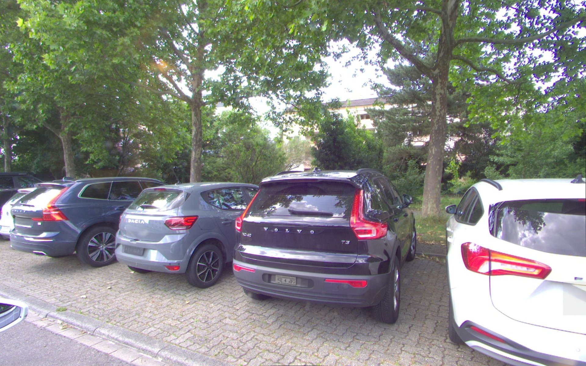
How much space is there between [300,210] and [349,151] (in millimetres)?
13641

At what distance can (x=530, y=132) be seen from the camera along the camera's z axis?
14.8 meters

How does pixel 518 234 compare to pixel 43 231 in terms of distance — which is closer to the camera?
pixel 518 234

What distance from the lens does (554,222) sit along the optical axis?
6.68 ft

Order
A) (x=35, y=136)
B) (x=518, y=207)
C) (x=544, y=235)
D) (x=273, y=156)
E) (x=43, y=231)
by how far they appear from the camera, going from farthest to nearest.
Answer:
1. (x=35, y=136)
2. (x=273, y=156)
3. (x=43, y=231)
4. (x=518, y=207)
5. (x=544, y=235)

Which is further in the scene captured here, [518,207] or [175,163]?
[175,163]

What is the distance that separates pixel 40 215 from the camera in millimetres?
5160

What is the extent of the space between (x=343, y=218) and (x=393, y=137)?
22.5 meters

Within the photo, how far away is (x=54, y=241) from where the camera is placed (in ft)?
16.7

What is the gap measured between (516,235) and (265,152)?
61.0ft

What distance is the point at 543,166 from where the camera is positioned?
14.5m

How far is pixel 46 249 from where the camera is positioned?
5067 mm

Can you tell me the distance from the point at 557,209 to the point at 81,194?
22.0 feet

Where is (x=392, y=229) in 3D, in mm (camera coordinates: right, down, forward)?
(1030, 403, 3099)

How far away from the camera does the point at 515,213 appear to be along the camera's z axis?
206cm

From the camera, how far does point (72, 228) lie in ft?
17.2

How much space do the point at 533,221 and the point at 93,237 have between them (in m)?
6.41

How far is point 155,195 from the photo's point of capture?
5060 millimetres

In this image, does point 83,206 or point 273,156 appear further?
point 273,156

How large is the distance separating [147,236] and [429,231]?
6656mm

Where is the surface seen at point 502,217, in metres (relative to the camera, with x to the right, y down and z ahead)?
(1.55, 0.21, 2.23)

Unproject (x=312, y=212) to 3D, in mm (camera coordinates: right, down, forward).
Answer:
(186, 220, 2848)

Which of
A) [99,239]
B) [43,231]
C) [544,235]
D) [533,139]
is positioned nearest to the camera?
[544,235]
